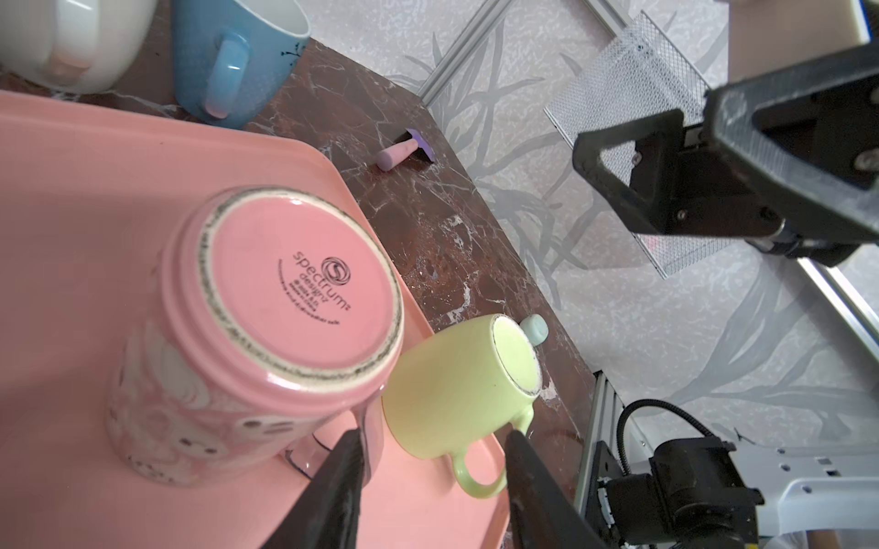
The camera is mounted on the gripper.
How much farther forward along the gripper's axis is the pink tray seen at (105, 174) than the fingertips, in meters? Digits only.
0.132
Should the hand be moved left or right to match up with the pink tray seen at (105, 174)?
left
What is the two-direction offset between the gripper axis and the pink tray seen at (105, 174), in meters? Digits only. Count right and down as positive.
-0.198, -0.054
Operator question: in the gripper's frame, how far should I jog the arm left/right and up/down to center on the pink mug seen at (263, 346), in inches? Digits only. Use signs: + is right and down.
-1.9, -1.3
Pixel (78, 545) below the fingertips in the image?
yes
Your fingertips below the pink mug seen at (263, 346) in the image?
yes
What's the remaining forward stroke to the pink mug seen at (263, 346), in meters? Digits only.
0.008
